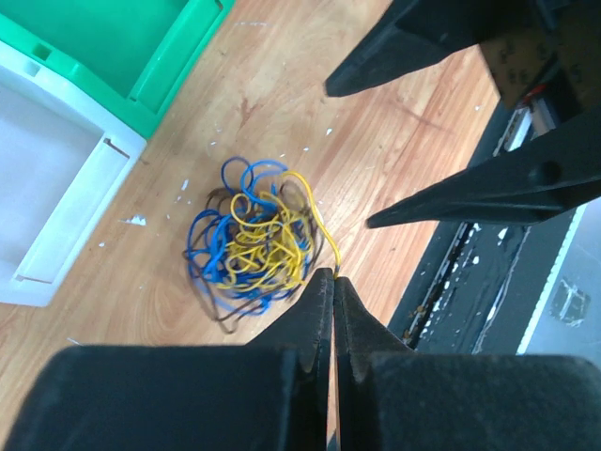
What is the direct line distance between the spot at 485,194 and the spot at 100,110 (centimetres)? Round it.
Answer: 21
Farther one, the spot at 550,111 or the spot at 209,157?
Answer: spot at 209,157
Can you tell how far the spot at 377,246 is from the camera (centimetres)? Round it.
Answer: 36
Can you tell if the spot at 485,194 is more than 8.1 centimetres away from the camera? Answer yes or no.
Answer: Yes.
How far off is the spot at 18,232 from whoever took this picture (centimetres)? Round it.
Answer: 28
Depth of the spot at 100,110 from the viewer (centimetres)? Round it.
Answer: 24
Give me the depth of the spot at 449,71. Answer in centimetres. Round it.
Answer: 38
